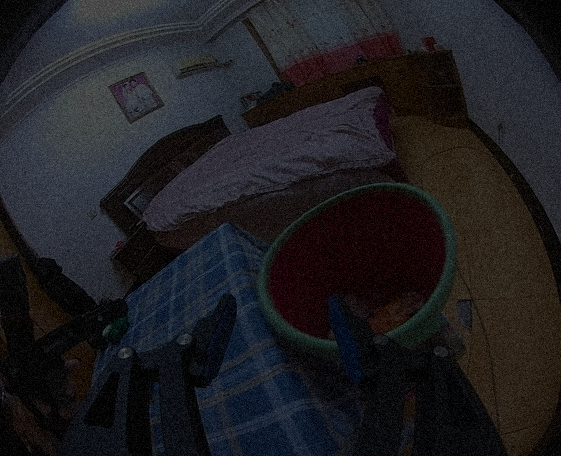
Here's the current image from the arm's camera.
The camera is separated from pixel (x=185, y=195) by 1.42 m.
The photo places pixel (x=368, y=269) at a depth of 0.39 m.
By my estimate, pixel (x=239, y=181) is 1.00 m from the camera.
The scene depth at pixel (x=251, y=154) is 1.35 m.
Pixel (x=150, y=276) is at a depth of 1.71 m.
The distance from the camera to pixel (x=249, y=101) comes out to 3.09 m.
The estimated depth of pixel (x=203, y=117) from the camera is 2.57 m.
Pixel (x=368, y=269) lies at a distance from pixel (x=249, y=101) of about 3.74 m.
